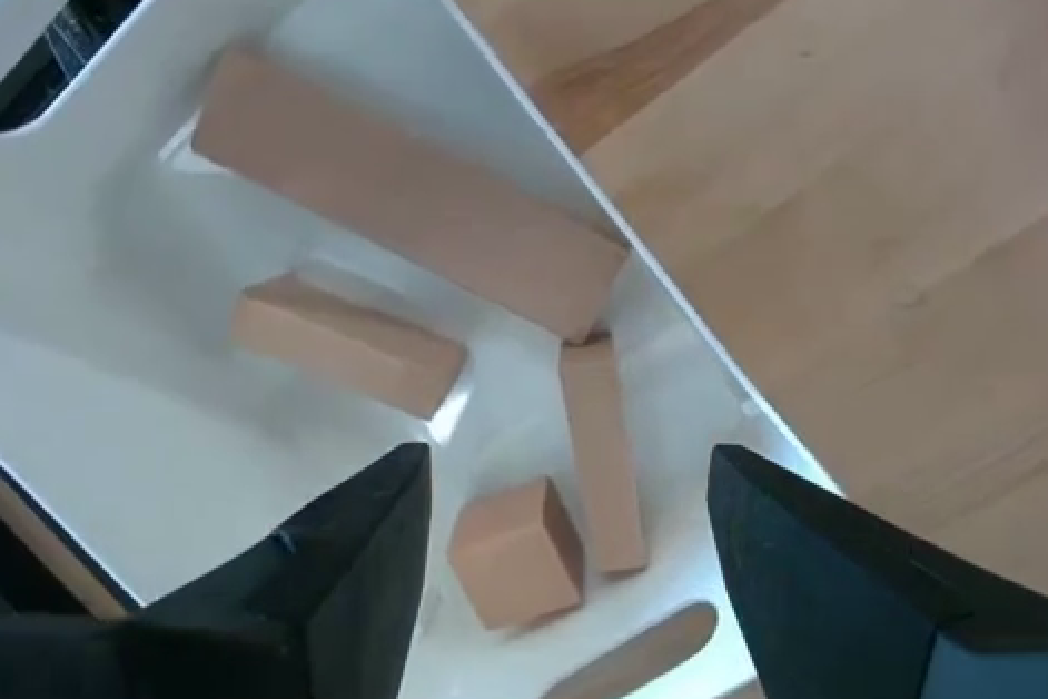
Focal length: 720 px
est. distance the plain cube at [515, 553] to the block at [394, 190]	11 centimeters.
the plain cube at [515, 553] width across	4 centimeters.
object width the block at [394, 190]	3 centimeters.
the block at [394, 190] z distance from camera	20 centimeters.
